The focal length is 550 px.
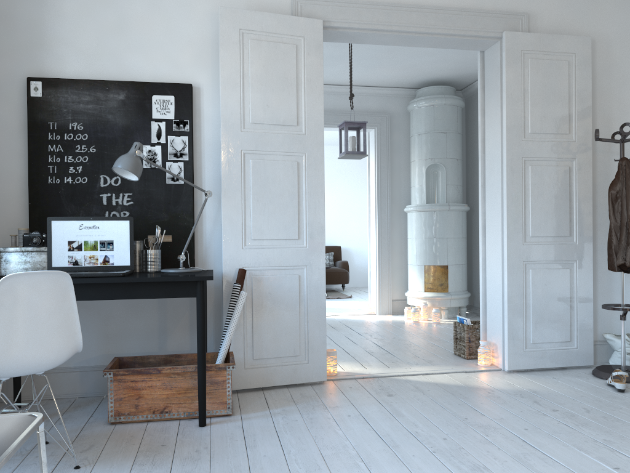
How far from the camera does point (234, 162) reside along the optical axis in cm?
332

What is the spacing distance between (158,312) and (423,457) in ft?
6.13

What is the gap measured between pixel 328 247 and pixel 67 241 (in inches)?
306

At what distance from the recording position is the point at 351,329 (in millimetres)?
5734

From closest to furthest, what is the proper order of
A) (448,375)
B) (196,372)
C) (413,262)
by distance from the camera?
(196,372), (448,375), (413,262)

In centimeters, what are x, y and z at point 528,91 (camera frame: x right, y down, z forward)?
(148, -107, 378)

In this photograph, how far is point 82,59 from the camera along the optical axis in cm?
331

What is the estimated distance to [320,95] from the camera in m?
3.51

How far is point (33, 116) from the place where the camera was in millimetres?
3212

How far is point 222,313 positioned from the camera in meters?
3.33

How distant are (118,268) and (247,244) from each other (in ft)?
2.51

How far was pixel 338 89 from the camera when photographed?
21.7 ft

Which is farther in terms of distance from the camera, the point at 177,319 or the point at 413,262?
the point at 413,262

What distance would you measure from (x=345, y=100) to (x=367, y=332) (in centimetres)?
295

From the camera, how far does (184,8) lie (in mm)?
3422

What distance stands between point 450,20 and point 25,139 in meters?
2.83

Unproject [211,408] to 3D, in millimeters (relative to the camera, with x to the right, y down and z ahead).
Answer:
(-546, 854, 2876)

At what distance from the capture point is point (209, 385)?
2.87 meters

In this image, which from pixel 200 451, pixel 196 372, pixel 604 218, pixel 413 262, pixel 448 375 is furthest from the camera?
pixel 413 262

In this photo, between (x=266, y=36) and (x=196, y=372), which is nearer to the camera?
(x=196, y=372)

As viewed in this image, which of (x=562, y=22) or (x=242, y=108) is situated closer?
(x=242, y=108)

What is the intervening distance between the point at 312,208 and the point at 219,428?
146 centimetres

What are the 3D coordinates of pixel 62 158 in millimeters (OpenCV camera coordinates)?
(-1501, -522, 3242)
